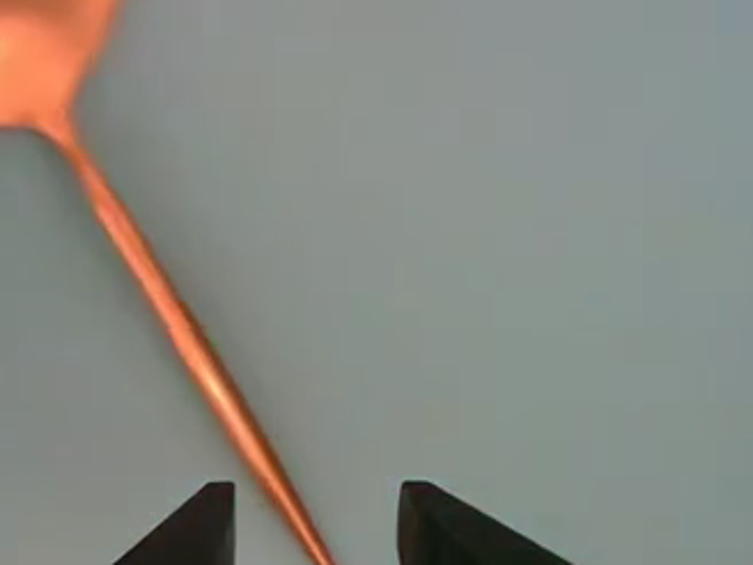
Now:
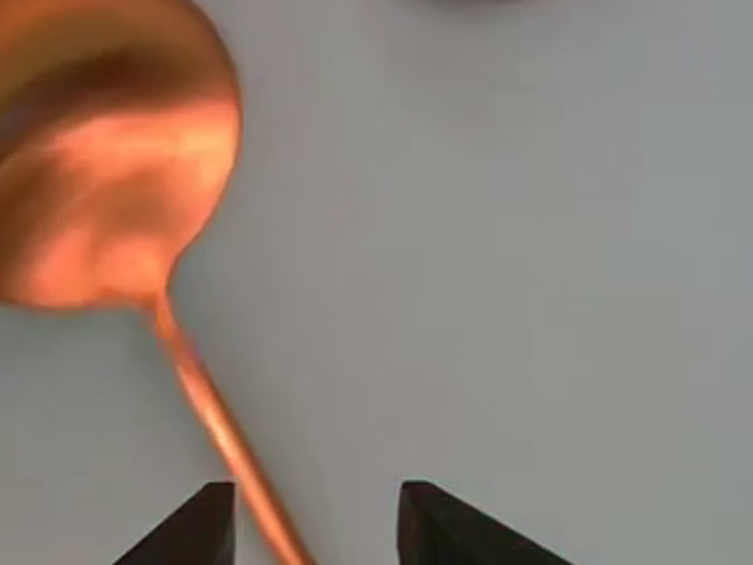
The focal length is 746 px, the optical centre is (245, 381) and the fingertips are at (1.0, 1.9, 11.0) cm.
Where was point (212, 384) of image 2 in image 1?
[136, 226]
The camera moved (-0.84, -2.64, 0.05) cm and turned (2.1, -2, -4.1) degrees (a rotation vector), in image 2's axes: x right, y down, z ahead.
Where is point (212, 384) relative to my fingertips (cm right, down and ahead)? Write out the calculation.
Match in image 1: (136, 226)
Lens distortion: small
Corrected for the turn = (136, 226) rotated by (-2.1, 2, 4.1) degrees = (173, 249)
Parallax in y = 249 − 384 = -135 px
Pixels from centre = 249 − 381 = -132 px
Depth = (focal length × move down − pixels from centre × move ahead) ÷ parallax = (746 × (-2.64) − (-132) × 0.05) ÷ (-135) = (-1969.44 − (-6.6)) ÷ (-135) = -1962.84 ÷ (-135) = 14.5 cm
Right of the camera = (x − centre x) × depth ÷ focal length = (212 − 245) × 14.5 ÷ 746 = -0.6 cm
Down from the camera = (y − centre y) × depth ÷ focal length = (384 − 381) × 14.5 ÷ 746 = 0.1 cm
From the fingertips = (right, down, depth) − fingertips = (-0.6, 0.1, 14.5) − (1.0, 1.9, 11.0) = (-1.6, -1.8, 3.5) cm
Is that point where the fingertips would close? no
